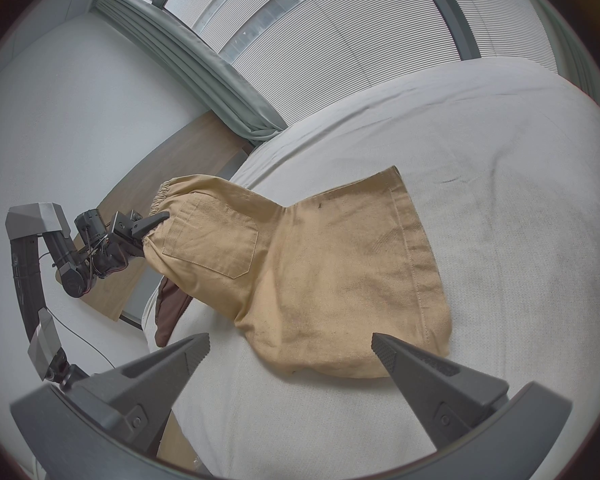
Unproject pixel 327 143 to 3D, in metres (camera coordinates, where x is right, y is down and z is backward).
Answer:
(0.082, -0.284, -0.479)

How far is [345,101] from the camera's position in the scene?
0.77 meters

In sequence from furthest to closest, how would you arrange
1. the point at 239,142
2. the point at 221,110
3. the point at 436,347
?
the point at 239,142
the point at 221,110
the point at 436,347

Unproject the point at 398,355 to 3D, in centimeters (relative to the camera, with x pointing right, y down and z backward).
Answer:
(4.5, 5.1, -6.4)

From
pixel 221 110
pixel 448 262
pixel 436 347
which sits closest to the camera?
pixel 436 347

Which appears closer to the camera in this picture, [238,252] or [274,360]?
[274,360]

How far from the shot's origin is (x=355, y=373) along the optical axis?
4.66 inches

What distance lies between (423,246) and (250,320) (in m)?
0.22

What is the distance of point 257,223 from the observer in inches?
12.00

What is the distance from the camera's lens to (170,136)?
83.0 cm

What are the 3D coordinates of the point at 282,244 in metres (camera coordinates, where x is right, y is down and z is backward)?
(-0.028, 0.008, -0.288)

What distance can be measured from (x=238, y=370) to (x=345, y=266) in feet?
0.65

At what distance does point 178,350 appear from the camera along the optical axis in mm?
58

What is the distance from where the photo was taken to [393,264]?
163 millimetres

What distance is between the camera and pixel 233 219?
0.925 ft

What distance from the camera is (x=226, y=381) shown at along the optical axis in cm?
18.7

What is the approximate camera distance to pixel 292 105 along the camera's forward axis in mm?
1057

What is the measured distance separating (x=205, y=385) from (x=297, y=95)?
144.1cm

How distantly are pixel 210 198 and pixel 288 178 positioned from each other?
0.853ft

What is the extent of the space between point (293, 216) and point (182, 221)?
7.33 inches

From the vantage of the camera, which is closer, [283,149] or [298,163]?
[298,163]

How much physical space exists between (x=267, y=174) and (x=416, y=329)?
0.62 metres

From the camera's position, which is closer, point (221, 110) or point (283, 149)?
point (283, 149)
